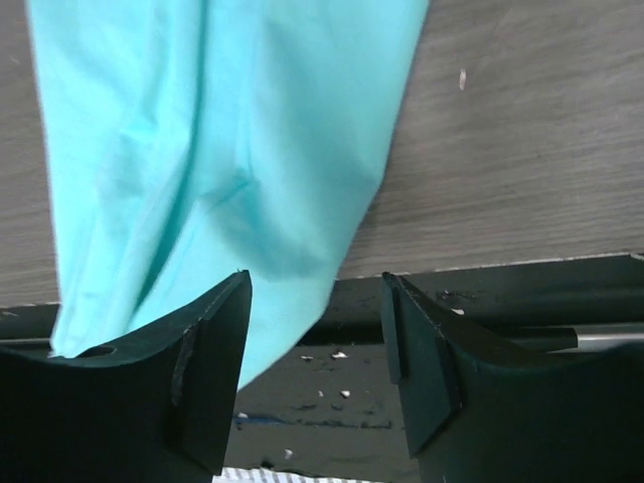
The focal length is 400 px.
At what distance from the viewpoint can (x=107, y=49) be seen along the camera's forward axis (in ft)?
0.747

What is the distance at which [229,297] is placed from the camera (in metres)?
0.119

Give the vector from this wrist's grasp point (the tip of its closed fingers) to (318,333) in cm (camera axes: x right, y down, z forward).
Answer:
(-0.1, 4.3, 10.9)

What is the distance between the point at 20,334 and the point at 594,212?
45.8cm

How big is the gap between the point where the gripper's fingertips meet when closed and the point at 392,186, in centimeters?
8.6

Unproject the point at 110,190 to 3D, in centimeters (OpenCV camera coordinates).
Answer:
(-14.0, -3.3, 25.7)

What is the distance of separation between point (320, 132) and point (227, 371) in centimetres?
13.5

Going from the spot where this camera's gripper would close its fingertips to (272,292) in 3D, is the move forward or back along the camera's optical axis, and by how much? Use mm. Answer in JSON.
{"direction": "forward", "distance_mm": 67}

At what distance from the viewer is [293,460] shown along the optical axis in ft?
0.937

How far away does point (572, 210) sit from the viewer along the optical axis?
187 mm

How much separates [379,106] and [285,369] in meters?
0.179

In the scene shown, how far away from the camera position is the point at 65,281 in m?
0.279

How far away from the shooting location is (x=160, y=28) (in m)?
0.215

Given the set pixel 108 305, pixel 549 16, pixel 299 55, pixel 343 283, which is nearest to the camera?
pixel 549 16

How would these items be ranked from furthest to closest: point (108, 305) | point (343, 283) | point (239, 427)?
point (239, 427)
point (108, 305)
point (343, 283)

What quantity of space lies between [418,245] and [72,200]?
0.237 meters

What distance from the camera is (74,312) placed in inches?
10.78

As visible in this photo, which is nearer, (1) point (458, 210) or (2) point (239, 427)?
(1) point (458, 210)

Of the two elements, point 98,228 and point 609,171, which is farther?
point 98,228

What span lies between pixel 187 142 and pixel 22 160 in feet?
0.496

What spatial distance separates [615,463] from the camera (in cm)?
3.9

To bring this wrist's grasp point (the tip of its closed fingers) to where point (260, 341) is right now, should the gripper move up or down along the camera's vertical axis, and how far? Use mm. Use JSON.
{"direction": "down", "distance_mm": 40}

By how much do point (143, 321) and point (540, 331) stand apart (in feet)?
0.778

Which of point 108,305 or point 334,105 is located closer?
point 334,105

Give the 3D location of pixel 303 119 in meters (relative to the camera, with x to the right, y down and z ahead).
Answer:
(-0.011, -0.064, 0.208)

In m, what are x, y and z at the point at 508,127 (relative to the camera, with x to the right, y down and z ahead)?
(0.088, -0.054, 0.185)

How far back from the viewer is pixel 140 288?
250 millimetres
